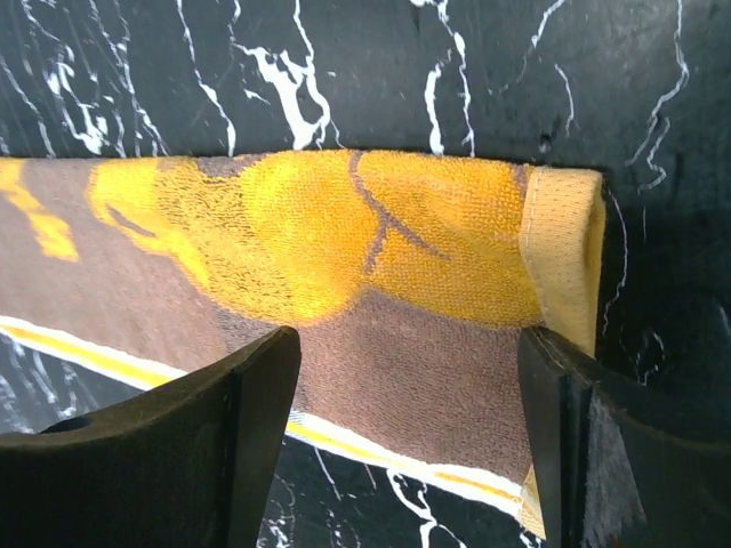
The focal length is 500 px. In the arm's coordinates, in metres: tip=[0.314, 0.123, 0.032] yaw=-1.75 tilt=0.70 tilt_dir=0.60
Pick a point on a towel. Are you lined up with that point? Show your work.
Towel: pixel (409, 254)
Going straight down, the gripper lands at: (435, 313)
Gap right in the picture ≈ -0.008 m
Gap up in the picture ≈ 0.021 m
Picture right, in the arm's axes = (cos(yaw), sin(yaw)) = (cos(-1.75), sin(-1.75)) = (-0.178, -0.984)
Picture up, in the arm's axes = (-sin(yaw), cos(yaw)) = (0.984, -0.178)
Move = gap right × picture right + gap up × picture up = -0.008 × (-0.178, -0.984) + 0.021 × (0.984, -0.178) = (0.022, 0.004) m
Goal = tip + move = (0.314, 0.123) + (0.022, 0.004) = (0.336, 0.127) m
Distance to move = √(0.022² + 0.004²) = 0.022 m
Lined up (within 0.02 m)? 0.022 ≥ 0.02, so no
